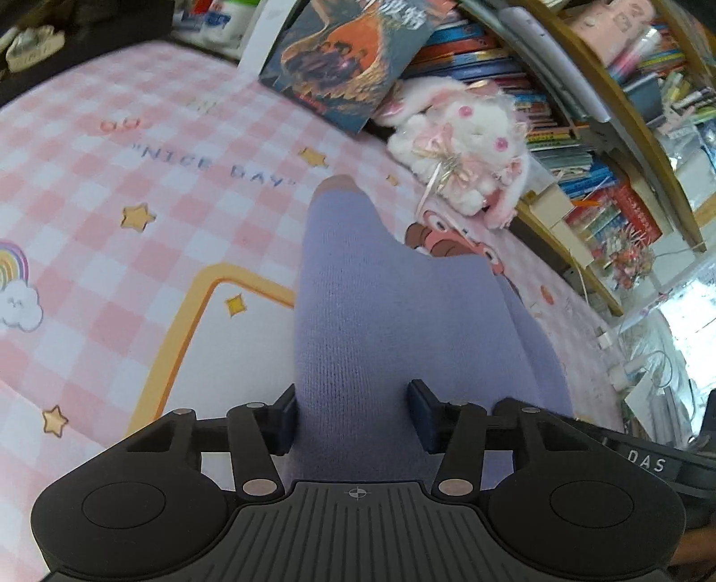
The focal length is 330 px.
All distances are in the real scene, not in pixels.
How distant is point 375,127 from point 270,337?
360 mm

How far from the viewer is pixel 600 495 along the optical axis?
1.86 inches

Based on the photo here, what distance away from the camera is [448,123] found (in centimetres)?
36.3

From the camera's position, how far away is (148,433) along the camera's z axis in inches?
2.99

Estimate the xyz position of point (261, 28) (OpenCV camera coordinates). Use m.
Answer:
(-0.135, -0.384, 0.325)

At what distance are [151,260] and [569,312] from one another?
0.590m

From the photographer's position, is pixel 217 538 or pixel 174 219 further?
pixel 174 219

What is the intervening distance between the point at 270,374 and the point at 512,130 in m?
0.392

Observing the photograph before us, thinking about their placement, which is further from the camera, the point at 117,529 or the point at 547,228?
the point at 547,228

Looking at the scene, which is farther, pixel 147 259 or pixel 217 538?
pixel 147 259

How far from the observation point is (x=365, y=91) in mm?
351

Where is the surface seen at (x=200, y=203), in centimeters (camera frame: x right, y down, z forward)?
(-11.7, -7.8, 21.9)

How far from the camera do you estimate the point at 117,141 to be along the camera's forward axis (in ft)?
0.664

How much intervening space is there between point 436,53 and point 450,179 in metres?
0.218

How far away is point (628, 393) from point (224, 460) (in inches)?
25.55

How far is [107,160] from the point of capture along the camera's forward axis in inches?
7.45

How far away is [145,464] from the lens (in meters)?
0.059

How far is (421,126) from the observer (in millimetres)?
382

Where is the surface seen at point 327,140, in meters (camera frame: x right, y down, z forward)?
(-0.037, -0.201, 0.362)

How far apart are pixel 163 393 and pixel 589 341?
61.9cm

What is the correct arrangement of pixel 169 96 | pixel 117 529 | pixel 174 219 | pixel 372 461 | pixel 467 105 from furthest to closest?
pixel 467 105 > pixel 169 96 > pixel 174 219 > pixel 372 461 > pixel 117 529

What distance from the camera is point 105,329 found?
14.2 cm

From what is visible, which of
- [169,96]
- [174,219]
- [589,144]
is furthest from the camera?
[589,144]
